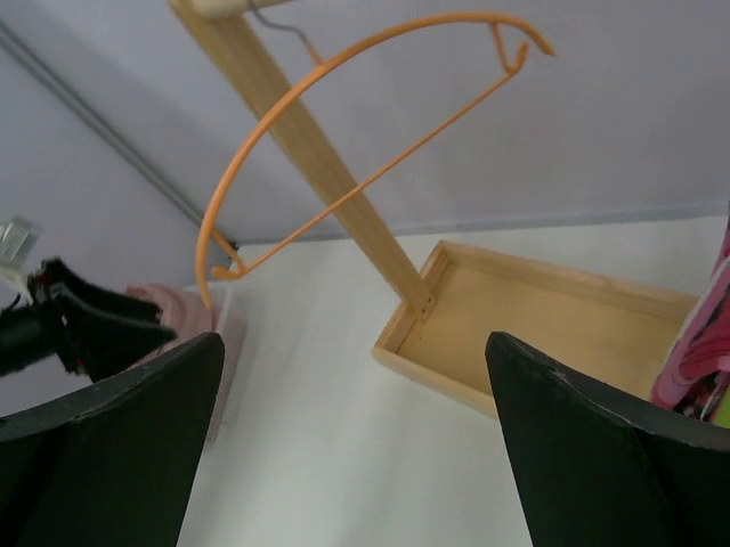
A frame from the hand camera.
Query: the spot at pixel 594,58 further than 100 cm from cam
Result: no
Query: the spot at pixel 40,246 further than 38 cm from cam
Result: yes
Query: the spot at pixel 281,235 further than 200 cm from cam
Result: no
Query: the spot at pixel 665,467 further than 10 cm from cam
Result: no
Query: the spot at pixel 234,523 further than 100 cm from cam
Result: no
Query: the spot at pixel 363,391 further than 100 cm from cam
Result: no
